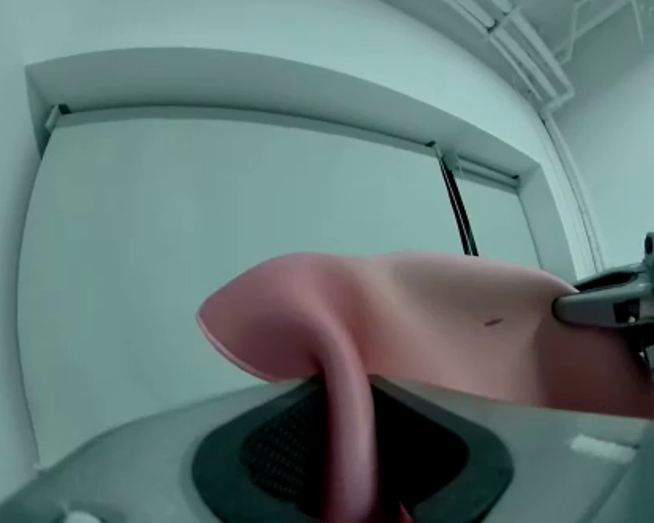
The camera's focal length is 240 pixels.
Q1. For this photo, is pixel (512, 138) or pixel (169, 319) closer to the camera?
(a) pixel (169, 319) (b) pixel (512, 138)
A1. a

Q2. How far away from the viewer does pixel (376, 141) sit?
(a) 233 cm (b) 132 cm (c) 412 cm (d) 75 cm
A2. d

Q3. In this image, which is closer: pixel (479, 228) or pixel (346, 92)?
(a) pixel (479, 228) (b) pixel (346, 92)
A3. b

Q4. Less than 100 cm from the camera: is that where pixel (250, 223) is?
(a) Yes (b) No
A4. a

Q5. Compute the depth of pixel (432, 128) in camera coordinates.
(a) 52 cm (b) 79 cm
A5. b

Q6. Measure pixel (512, 138) to pixel (346, 92), straight line.
(a) 99 cm (b) 52 cm
A6. a

Q7. Based on this photo, what's the distance between pixel (432, 128) and pixel (250, 223)?
(a) 75 cm (b) 48 cm
A7. a

